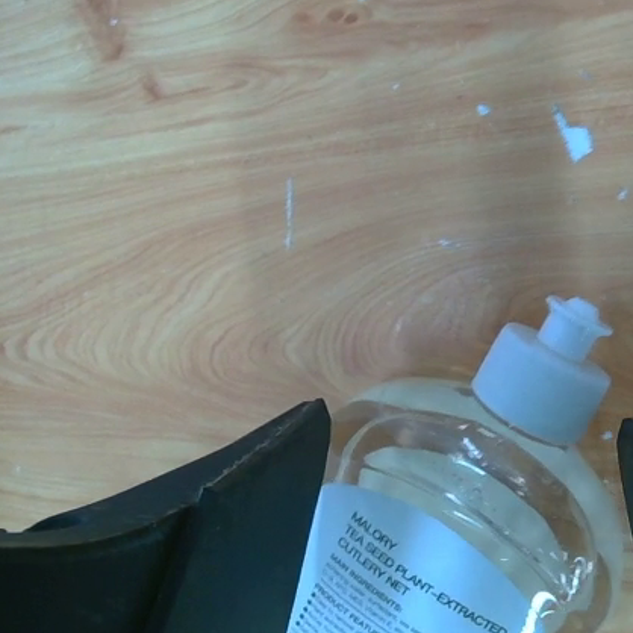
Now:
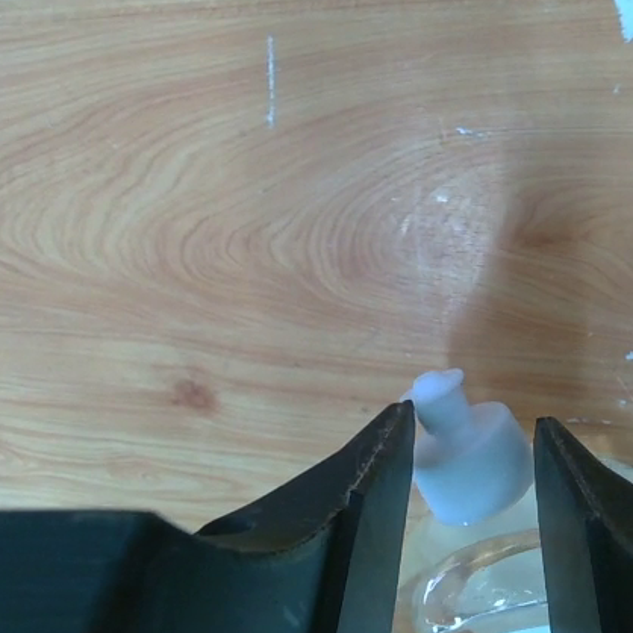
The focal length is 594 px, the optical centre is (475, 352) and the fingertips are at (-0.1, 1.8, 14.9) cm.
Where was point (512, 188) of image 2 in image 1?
[488, 288]
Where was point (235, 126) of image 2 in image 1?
[260, 249]
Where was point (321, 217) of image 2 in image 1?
[328, 321]
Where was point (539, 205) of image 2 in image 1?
[513, 301]
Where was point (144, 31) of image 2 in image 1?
[193, 181]
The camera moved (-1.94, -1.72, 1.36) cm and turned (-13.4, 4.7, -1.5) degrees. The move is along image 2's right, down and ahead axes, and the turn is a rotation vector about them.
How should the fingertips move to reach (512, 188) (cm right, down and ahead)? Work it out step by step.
In image 1: (488, 288)
Lens distortion: small
Without the rotation = (488, 288) rotated by (13.4, -4.7, 1.5) degrees = (442, 141)
Parallax in x = 442 − 512 = -70 px
Pixels from centre = 442 − 475 = -33 px
Depth = (focal length × move right − pixels from centre × move ahead) / parallax = (594 × (-1.94) − (-33) × 1.36) / (-70) = (-1152.36 − (-44.88)) / (-70) = -1107.48 / (-70) = 15.8 cm
Right of the camera = (x − centre x) × depth / focal length = (512 − 475) × 15.8 / 594 = 1.0 cm
Down from the camera = (y − centre y) × depth / focal length = (188 − 352) × 15.8 / 594 = -4.4 cm
From the fingertips = (right, down, depth) − fingertips = (1.0, -4.4, 15.8) − (-0.1, 1.8, 14.9) = (1.1, -6.2, 0.9) cm
Would the fingertips close on that exact spot? no
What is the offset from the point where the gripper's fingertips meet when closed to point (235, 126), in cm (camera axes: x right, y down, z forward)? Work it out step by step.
In image 1: (260, 249)
Lens distortion: small
Without the rotation = (260, 249) rotated by (13.4, -4.7, 1.5) degrees = (189, 83)
Parallax in x = 189 − 235 = -46 px
Pixels from centre = 189 − 475 = -286 px
Depth = (focal length × move right − pixels from centre × move ahead) / parallax = (594 × (-1.94) − (-286) × 1.36) / (-46) = (-1152.36 − (-388.96)) / (-46) = -763.4 / (-46) = 16.6 cm
Right of the camera = (x − centre x) × depth / focal length = (235 − 475) × 16.6 / 594 = -6.7 cm
Down from the camera = (y − centre y) × depth / focal length = (126 − 352) × 16.6 / 594 = -6.3 cm
From the fingertips = (right, down, depth) − fingertips = (-6.7, -6.3, 16.6) − (-0.1, 1.8, 14.9) = (-6.6, -8.1, 1.7) cm
Would the fingertips close on that exact spot? no
